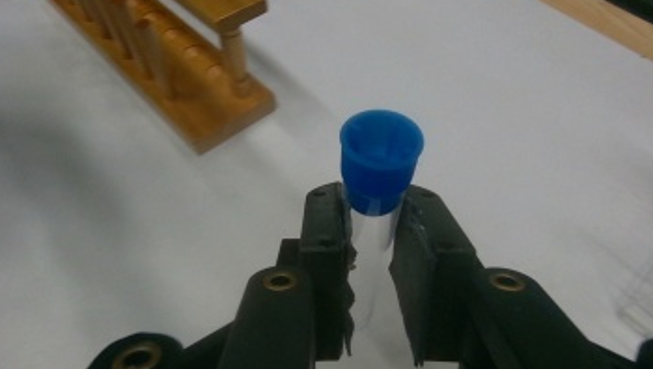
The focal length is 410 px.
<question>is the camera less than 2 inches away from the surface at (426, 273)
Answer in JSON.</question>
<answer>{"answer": false}</answer>
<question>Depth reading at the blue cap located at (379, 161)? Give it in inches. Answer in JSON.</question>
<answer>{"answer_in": 2.7}</answer>
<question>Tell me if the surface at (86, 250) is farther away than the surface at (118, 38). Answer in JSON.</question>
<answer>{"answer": false}</answer>
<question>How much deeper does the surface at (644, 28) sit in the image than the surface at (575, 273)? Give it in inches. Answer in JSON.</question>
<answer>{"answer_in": 7.1}</answer>
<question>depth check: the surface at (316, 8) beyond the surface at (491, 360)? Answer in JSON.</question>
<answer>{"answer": true}</answer>
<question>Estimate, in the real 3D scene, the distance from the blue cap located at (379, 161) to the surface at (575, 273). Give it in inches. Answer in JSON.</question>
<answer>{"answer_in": 8.6}</answer>
